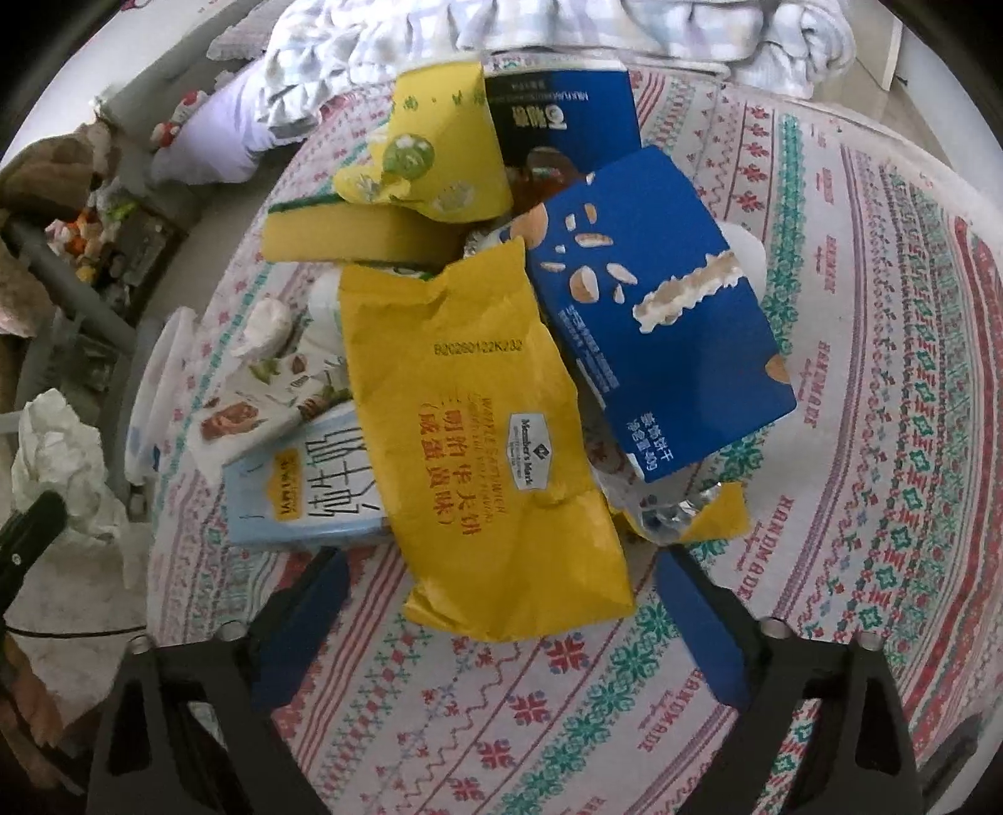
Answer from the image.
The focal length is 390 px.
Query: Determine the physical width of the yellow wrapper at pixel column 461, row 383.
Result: 59 mm
